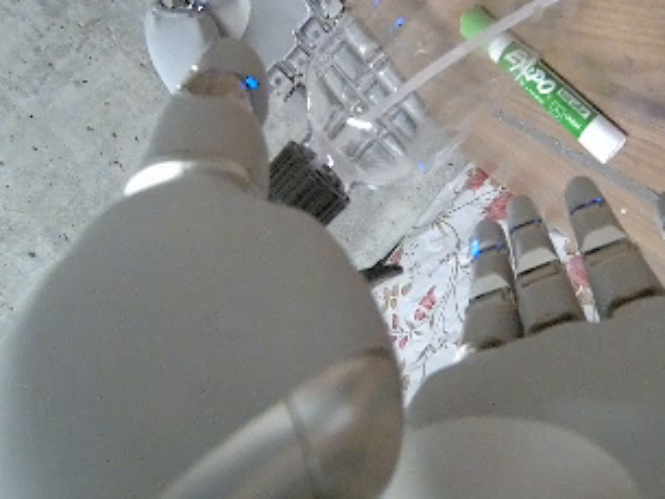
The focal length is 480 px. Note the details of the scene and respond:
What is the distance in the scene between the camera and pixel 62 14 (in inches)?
28.58

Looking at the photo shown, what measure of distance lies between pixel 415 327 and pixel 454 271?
0.341ft

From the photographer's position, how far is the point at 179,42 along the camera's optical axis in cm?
31.1

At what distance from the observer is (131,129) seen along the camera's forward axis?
2.649 ft

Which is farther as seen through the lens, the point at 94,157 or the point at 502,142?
the point at 94,157

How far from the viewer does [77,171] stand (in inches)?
32.32

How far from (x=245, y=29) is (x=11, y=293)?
0.716 metres

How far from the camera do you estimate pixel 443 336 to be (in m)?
0.723

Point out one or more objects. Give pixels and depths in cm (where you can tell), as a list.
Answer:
- green-capped marker (543,90): 24.7 cm
- bottle (428,46)

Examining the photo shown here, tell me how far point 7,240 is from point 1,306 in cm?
10.5

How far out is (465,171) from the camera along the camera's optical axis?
856 millimetres

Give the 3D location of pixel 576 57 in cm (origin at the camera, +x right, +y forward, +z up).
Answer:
(12.0, 21.4, 8.8)

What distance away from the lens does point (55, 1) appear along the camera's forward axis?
0.718 metres

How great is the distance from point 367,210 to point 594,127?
717mm

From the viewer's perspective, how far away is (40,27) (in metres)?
0.728

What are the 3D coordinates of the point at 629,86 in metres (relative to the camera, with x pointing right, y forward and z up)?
(0.133, 0.191, 0.068)

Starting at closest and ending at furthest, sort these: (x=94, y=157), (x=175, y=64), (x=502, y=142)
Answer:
(x=175, y=64)
(x=502, y=142)
(x=94, y=157)
